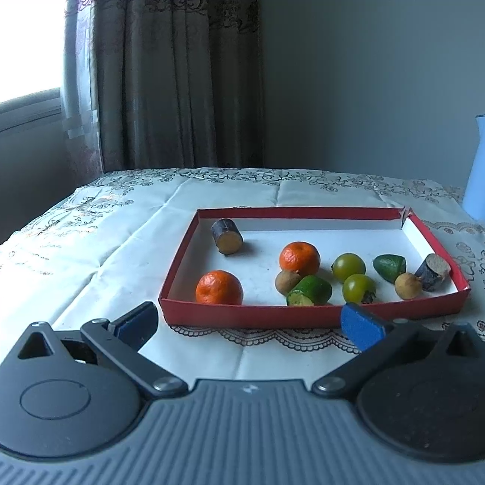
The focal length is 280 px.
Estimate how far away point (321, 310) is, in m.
0.22
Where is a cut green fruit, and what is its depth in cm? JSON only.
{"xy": [312, 290], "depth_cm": 23.9}
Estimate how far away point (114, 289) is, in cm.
28.6
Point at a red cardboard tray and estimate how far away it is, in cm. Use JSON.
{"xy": [368, 233], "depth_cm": 37.8}
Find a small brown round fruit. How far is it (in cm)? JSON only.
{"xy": [285, 282], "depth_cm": 26.6}
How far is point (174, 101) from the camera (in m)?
0.83
